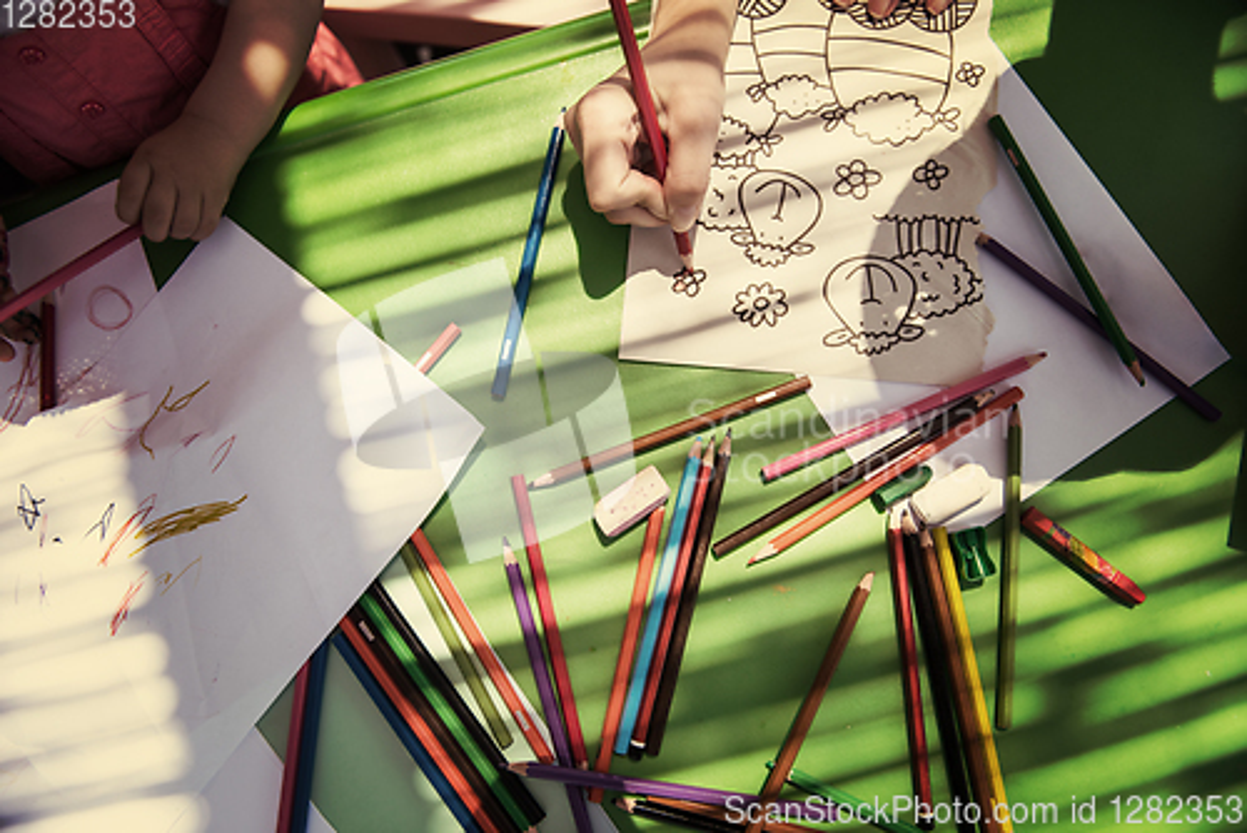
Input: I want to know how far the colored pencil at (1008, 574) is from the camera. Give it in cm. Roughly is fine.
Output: About 37 centimetres.
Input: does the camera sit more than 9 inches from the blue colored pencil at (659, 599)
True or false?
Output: true
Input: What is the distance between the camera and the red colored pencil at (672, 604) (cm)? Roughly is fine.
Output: I'd say 37 centimetres.
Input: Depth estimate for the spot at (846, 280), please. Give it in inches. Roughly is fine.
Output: Estimated at 16 inches.
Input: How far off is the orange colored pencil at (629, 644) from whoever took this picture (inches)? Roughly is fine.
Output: The depth is 15 inches.
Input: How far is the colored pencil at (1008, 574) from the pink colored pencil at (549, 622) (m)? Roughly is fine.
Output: About 0.24 metres apart.
